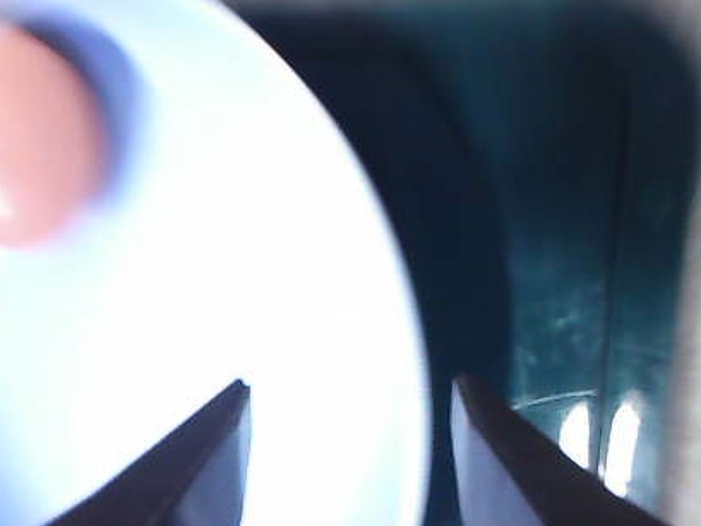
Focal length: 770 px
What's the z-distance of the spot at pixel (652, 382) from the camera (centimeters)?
15.4 centimeters
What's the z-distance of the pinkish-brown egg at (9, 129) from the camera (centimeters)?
19.4 centimeters
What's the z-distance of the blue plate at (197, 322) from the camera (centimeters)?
21.0 centimeters
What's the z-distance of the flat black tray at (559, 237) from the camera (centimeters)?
15.9 centimeters
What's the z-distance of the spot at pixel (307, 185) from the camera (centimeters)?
17.7 centimeters
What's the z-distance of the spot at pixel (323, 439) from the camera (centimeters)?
19.1 centimeters
